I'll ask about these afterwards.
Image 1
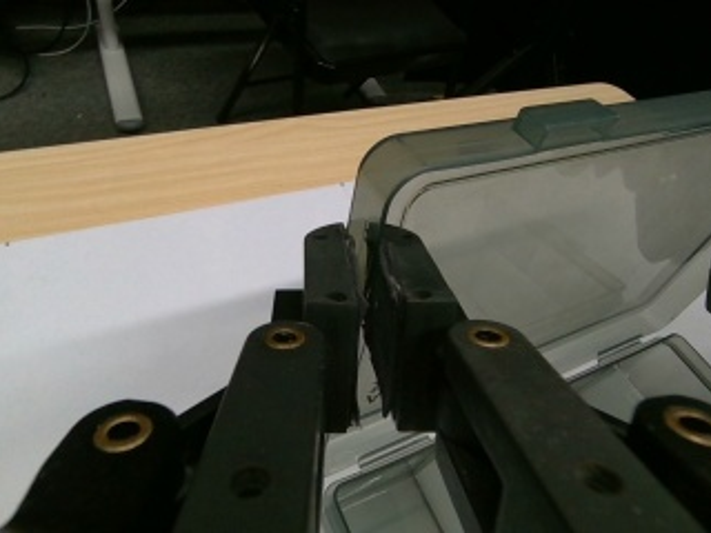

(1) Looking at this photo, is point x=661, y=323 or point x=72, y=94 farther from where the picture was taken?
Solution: point x=72, y=94
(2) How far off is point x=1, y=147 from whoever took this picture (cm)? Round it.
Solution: 110
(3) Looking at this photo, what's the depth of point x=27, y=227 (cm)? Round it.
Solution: 27
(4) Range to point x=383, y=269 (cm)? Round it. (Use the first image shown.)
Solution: 9
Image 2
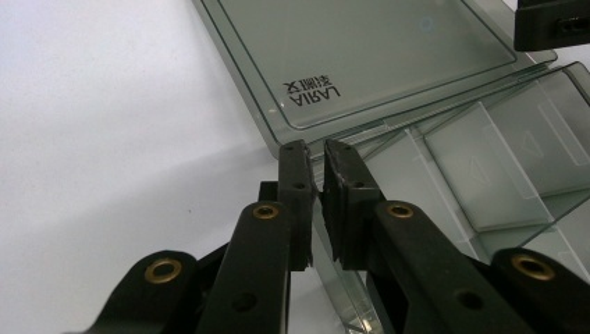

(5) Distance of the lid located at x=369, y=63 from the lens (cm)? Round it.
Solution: 18
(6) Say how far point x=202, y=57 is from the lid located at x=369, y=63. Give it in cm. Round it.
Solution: 10
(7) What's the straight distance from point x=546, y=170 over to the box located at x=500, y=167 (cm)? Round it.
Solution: 5
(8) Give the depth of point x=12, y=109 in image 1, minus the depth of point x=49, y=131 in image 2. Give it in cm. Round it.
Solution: 105
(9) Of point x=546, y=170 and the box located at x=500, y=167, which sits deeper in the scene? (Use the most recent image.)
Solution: point x=546, y=170
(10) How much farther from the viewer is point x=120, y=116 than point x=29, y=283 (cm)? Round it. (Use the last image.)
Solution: 3
